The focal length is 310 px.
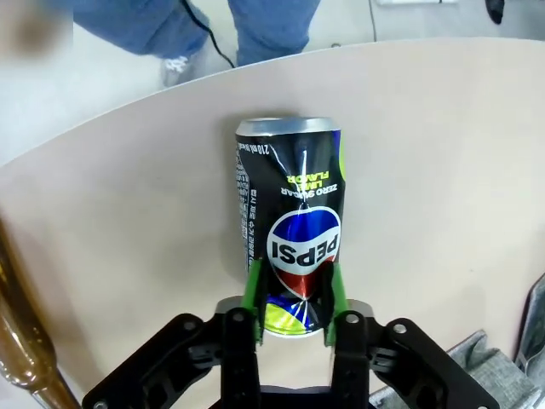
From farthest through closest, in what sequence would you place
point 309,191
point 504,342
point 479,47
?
1. point 504,342
2. point 479,47
3. point 309,191

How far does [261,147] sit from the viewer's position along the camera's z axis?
0.440ft

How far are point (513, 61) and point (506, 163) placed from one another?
0.319 ft

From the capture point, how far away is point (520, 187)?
0.23 metres

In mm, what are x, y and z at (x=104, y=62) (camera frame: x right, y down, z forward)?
(-540, -470, 812)

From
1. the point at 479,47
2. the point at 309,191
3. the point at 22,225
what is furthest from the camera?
the point at 479,47

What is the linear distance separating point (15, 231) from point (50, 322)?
7.3 centimetres

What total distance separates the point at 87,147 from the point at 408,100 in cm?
20.7

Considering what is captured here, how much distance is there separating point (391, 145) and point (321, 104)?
0.06 metres

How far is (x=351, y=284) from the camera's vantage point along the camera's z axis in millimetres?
216

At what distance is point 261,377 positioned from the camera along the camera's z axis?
22.6 cm

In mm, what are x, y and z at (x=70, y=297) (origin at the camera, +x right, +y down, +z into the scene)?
(-141, 62, 177)

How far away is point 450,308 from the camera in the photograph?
251 mm

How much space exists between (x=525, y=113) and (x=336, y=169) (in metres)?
0.23

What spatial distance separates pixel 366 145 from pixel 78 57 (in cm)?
102.3

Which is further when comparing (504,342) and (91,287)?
(504,342)

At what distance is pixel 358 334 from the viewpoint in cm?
9.7

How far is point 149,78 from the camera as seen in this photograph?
0.86m

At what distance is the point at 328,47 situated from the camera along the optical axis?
0.98 meters

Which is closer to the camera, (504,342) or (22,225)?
(22,225)

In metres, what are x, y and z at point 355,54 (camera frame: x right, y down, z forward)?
(0.052, -0.097, 0.173)

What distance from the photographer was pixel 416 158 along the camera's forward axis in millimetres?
200

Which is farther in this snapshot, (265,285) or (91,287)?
(91,287)
